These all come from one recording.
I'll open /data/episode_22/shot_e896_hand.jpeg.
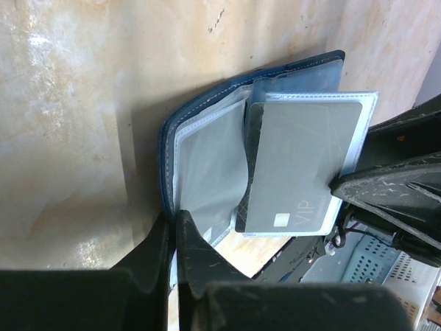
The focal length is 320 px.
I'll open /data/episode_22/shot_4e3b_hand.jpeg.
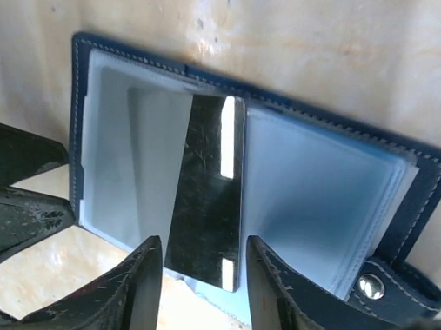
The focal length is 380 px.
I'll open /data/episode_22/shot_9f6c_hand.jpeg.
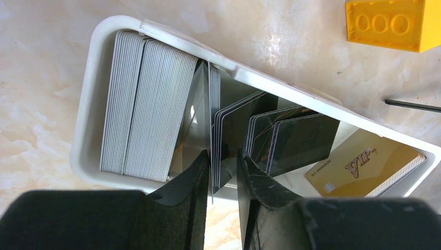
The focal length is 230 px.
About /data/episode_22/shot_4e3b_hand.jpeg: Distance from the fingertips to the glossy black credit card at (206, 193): 2.1 cm.
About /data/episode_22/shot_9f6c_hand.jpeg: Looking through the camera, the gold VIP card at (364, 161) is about 21.3 cm away.
